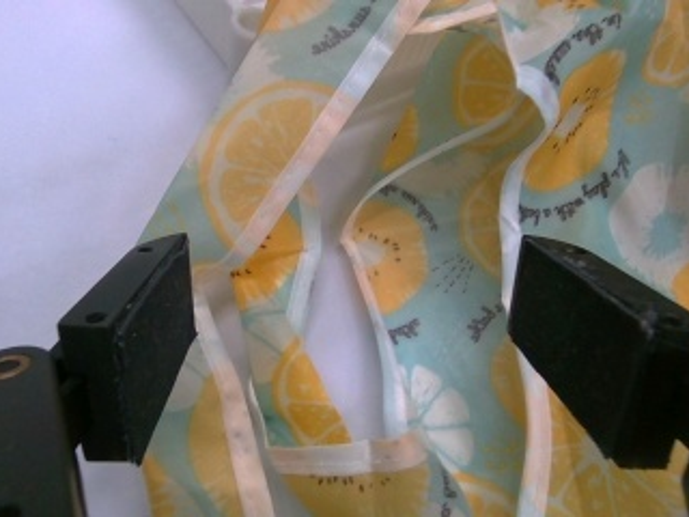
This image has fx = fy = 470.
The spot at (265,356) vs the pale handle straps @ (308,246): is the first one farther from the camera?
Nope.
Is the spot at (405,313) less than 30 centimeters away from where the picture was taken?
Yep.
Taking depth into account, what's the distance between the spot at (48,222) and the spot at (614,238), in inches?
9 inches.
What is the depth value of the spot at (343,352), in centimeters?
16 centimeters.
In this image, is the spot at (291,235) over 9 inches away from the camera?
Nope.
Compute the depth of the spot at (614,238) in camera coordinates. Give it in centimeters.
21 centimeters.
